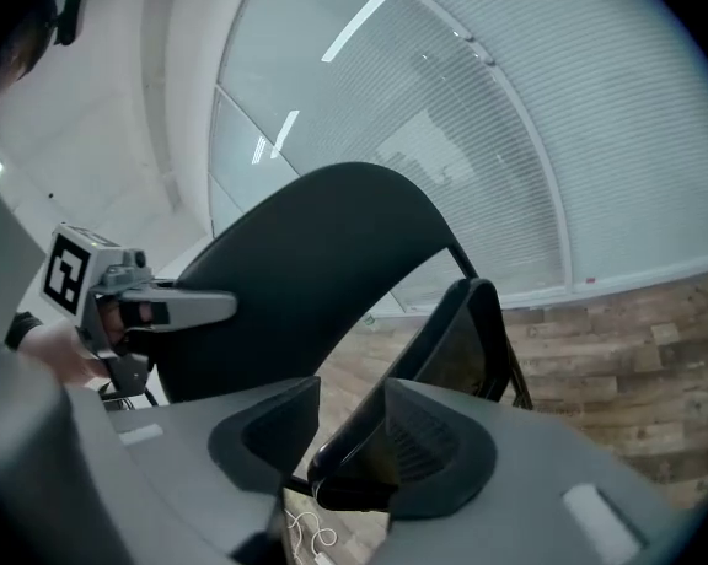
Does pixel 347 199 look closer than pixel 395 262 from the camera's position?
Yes

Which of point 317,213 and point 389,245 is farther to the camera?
point 389,245

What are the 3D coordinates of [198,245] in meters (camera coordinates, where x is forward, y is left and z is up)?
(2.823, 2.864, 0.717)

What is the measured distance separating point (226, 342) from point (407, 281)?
139.4cm

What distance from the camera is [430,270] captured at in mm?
1231

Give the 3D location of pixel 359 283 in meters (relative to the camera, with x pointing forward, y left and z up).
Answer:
(0.225, -0.007, -0.001)

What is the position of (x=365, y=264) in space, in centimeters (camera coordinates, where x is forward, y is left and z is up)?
(22.7, -1.4, 2.2)

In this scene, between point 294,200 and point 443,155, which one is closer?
point 294,200

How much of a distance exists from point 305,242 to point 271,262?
0.042 m

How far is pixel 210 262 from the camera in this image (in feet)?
0.515

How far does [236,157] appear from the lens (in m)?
1.367

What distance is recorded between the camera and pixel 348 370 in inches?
67.23

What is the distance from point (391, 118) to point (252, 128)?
1.071 metres

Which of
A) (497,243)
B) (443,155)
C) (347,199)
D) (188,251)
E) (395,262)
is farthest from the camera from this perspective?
(188,251)

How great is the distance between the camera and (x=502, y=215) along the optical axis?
0.725 metres

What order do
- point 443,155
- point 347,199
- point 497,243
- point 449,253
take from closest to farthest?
1. point 347,199
2. point 443,155
3. point 497,243
4. point 449,253

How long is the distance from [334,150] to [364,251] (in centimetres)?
103.4

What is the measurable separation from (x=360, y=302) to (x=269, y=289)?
4.23 inches

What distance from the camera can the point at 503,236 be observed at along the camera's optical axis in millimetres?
784

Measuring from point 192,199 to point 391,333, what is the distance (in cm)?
359.7

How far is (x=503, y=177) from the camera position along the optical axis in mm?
617

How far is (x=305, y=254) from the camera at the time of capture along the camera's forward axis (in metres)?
0.194

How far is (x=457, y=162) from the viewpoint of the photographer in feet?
2.267
